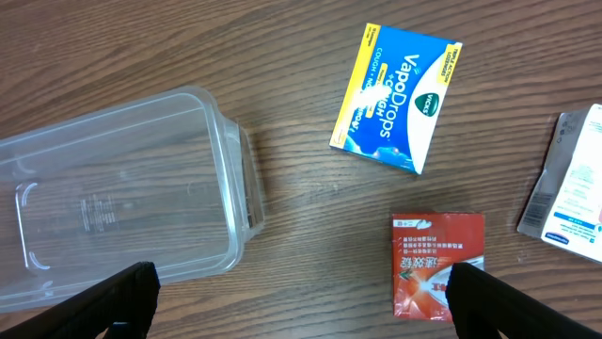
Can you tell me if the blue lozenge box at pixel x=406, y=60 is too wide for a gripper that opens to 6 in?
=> No.
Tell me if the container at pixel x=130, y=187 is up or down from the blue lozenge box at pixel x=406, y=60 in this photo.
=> Down.
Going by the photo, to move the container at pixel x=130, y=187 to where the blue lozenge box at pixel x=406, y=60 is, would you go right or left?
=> Right.
